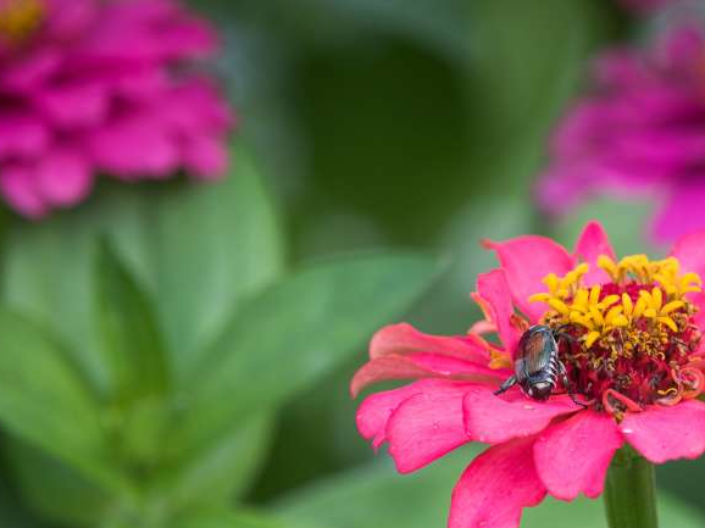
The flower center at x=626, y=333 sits 27.9 cm from the camera.
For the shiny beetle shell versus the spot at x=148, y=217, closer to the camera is the shiny beetle shell.
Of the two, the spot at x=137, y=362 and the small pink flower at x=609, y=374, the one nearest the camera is the small pink flower at x=609, y=374.
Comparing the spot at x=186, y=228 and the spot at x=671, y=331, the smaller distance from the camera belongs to the spot at x=671, y=331.
